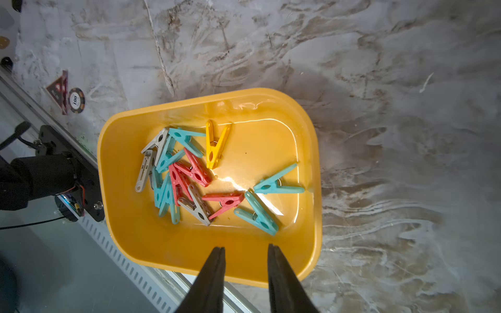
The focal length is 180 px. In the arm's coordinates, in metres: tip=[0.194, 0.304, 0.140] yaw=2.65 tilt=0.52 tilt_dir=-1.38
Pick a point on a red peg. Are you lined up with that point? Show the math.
Red peg: pixel (230, 200)
Going straight down, the gripper lands at: (282, 194)
Gap right in the image ~ -0.064 m
Gap up in the image ~ -0.012 m
Image right, in the arm's axes = (cos(yaw), sin(yaw)) = (cos(2.65), sin(2.65)) = (-0.882, 0.472)
Image up, in the arm's axes = (-sin(yaw), cos(yaw)) = (-0.472, -0.882)
Move = gap right * image right + gap up * image up = -0.064 * (-0.882, 0.472) + (-0.012) * (-0.472, -0.882) = (0.062, -0.020) m
Target = tip + move = (0.194, 0.304) + (0.062, -0.020) = (0.256, 0.284) m
Distance to move = sqrt(0.062**2 + (-0.020)**2) = 0.065 m
Lined up (within 0.02 m)? 0.065 >= 0.02, so no
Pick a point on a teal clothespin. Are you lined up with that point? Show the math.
Teal clothespin: pixel (268, 186)
Going straight down, the gripper lands at: (282, 194)
Gap right in the image ~ -0.015 m
Gap up in the image ~ 0.010 m
Image right, in the arm's axes = (cos(yaw), sin(yaw)) = (cos(2.65), sin(2.65)) = (-0.882, 0.472)
Image up, in the arm's axes = (-sin(yaw), cos(yaw)) = (-0.472, -0.882)
Move = gap right * image right + gap up * image up = -0.015 * (-0.882, 0.472) + 0.010 * (-0.472, -0.882) = (0.009, -0.016) m
Target = tip + move = (0.194, 0.304) + (0.009, -0.016) = (0.203, 0.288) m
Distance to move = sqrt(0.009**2 + (-0.016)**2) = 0.018 m
Lined up (within 0.02 m)? 0.018 < 0.02, so yes
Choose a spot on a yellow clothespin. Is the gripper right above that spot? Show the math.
Yellow clothespin: pixel (214, 147)
Going straight down, the gripper lands at: (282, 194)
Gap right in the image ~ -0.081 m
Gap up in the image ~ 0.052 m
Image right, in the arm's axes = (cos(yaw), sin(yaw)) = (cos(2.65), sin(2.65)) = (-0.882, 0.472)
Image up, in the arm's axes = (-sin(yaw), cos(yaw)) = (-0.472, -0.882)
Move = gap right * image right + gap up * image up = -0.081 * (-0.882, 0.472) + 0.052 * (-0.472, -0.882) = (0.047, -0.084) m
Target = tip + move = (0.194, 0.304) + (0.047, -0.084) = (0.241, 0.220) m
Distance to move = sqrt(0.047**2 + (-0.084)**2) = 0.096 m
Lined up (within 0.02 m)? 0.096 >= 0.02, so no
